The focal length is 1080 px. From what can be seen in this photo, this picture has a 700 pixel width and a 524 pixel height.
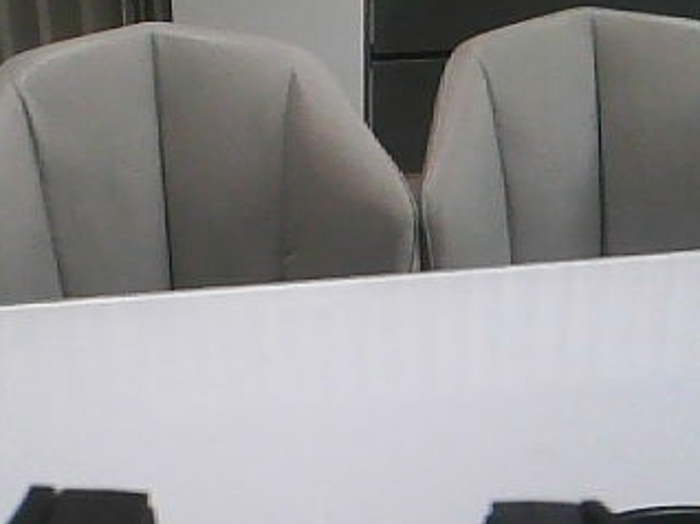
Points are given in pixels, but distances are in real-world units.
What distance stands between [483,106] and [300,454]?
645 millimetres

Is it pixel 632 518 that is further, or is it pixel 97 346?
pixel 97 346

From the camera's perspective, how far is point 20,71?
111.7cm

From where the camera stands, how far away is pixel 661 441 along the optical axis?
0.67 metres

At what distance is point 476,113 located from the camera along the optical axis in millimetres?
1197

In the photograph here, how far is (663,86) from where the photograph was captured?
1.25 meters

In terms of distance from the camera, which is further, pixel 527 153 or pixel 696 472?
pixel 527 153

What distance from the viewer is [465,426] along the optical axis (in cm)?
68.9

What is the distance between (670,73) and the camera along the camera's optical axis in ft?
4.11

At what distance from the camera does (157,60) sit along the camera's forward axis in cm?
117.6

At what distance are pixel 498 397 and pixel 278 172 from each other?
20.03 inches

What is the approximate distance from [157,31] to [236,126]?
0.463ft

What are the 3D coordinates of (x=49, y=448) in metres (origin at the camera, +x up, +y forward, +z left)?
(-0.116, 0.664, 0.187)

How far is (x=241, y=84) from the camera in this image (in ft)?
3.83

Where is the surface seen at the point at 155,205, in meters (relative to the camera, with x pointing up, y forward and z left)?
(0.061, 1.174, 0.212)

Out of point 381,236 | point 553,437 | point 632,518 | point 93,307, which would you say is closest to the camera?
point 632,518

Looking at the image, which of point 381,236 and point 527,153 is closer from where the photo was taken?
point 381,236

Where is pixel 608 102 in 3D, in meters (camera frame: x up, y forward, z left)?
(0.183, 1.265, -0.297)

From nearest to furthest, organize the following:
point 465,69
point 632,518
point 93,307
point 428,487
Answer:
point 632,518 → point 428,487 → point 93,307 → point 465,69

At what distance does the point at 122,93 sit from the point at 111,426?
550 mm

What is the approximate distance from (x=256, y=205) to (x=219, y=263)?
7.7 cm

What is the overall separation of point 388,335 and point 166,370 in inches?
6.72

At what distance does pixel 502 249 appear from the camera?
1216 mm
